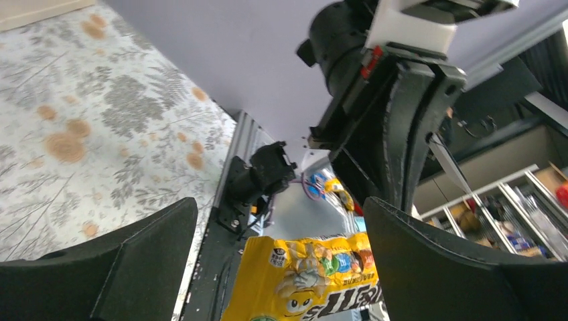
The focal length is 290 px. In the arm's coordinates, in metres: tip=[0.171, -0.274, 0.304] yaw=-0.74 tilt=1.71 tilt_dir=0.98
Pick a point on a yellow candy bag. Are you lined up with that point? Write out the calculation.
Yellow candy bag: pixel (308, 277)
Where the gripper would land if lowered vertically: below the picture
Offset right in the picture ~ 0.033 m
Offset up in the picture ~ -0.026 m (measured parallel to the ground, though from here the point appears above the landing spot)
Picture right, in the arm's axes = (cos(yaw), sin(yaw)) = (cos(-0.74), sin(-0.74)) = (0.738, -0.674)
Picture up, in the arm's axes = (-sin(yaw), cos(yaw)) = (0.674, 0.738)
Move = offset right * picture right + offset up * picture up = 0.033 * (0.738, -0.674) + (-0.026) * (0.674, 0.738) = (0.007, -0.041) m
Target = tip + move = (0.171, -0.274) + (0.007, -0.041) = (0.178, -0.315) m
Distance to move = sqrt(0.007**2 + (-0.041)**2) = 0.042 m
Lined up (within 0.02 m)? 0.042 >= 0.02, so no
